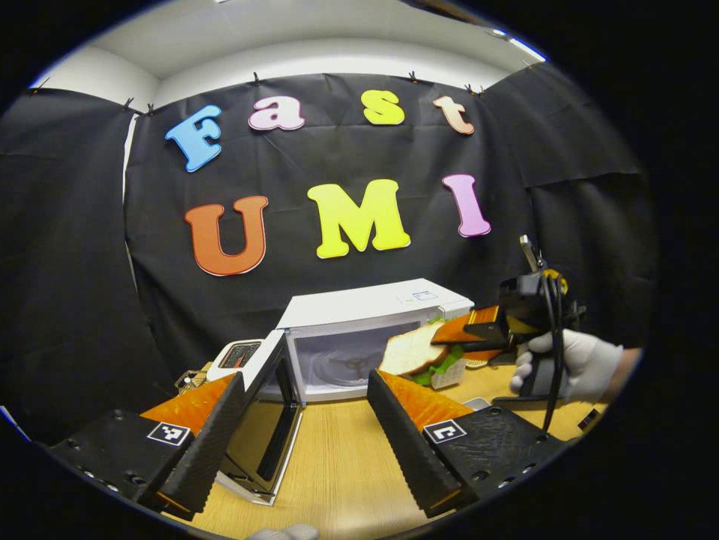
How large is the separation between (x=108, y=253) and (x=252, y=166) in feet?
2.07

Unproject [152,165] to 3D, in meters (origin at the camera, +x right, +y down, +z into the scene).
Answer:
(-0.767, -0.482, 0.578)

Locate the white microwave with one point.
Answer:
(374,329)

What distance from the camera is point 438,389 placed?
1.550ft

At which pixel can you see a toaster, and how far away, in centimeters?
[235, 356], 44.1 centimeters

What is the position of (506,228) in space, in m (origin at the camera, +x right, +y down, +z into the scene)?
(0.665, -0.204, 0.906)

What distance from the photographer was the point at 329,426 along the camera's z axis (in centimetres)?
39.0

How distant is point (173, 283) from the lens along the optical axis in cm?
63.9

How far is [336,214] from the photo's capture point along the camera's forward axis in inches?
31.73

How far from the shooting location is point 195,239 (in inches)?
26.30

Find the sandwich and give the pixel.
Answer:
(411, 352)

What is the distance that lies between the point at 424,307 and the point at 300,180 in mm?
635

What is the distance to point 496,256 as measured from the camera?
91.4 centimetres

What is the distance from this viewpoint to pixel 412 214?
34.22 inches

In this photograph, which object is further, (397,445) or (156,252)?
(156,252)

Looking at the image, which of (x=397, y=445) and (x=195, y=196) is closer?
(x=397, y=445)

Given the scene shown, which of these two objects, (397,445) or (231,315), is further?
(231,315)

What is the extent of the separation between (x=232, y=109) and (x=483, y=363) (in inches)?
51.82

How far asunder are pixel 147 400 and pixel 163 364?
0.619 feet

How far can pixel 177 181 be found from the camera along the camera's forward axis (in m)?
0.63
